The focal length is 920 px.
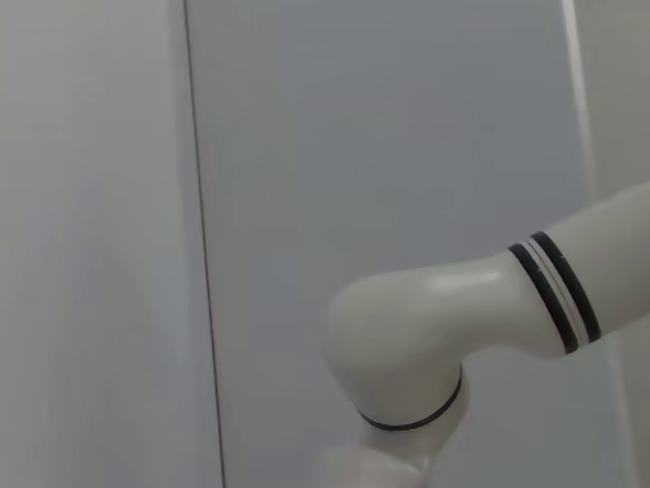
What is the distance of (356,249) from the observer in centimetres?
86.7

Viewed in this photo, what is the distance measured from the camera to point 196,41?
3.085 ft

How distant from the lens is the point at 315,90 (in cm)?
90.0

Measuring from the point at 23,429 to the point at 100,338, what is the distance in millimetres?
117

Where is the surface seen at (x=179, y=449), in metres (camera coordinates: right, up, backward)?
(-0.127, -0.179, -0.794)

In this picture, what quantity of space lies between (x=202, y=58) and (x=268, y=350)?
0.995 feet

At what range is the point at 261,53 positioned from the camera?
0.920m

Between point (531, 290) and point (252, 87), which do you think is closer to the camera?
point (531, 290)

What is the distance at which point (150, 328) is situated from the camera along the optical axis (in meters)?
0.783

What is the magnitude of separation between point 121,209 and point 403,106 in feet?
0.929

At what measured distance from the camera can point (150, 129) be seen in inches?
33.17

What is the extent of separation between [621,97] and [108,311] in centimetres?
143.4

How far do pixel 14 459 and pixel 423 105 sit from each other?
0.486m

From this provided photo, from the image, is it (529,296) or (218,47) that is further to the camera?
(218,47)

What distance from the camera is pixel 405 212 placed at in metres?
0.860

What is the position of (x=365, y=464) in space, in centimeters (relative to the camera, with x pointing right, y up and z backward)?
(2.3, -12.3, -51.2)

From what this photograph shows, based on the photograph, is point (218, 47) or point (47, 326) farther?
point (218, 47)

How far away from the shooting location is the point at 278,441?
0.859 m

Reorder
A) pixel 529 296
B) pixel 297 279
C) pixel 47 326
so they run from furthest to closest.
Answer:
1. pixel 297 279
2. pixel 47 326
3. pixel 529 296

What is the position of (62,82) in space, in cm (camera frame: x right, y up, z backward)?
(-20.5, 12.6, -72.3)

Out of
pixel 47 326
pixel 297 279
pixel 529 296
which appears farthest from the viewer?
pixel 297 279

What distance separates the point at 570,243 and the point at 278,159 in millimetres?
440

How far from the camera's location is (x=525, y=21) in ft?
2.822
